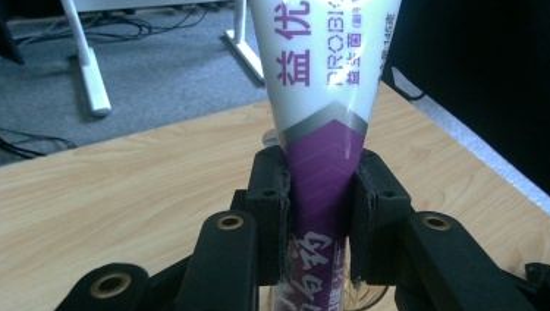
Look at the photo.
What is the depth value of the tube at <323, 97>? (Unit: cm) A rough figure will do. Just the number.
8
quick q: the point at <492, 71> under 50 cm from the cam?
No.
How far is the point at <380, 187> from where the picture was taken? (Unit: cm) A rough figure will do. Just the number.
8
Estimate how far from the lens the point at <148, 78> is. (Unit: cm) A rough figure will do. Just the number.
146
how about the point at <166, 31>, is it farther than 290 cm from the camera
No.
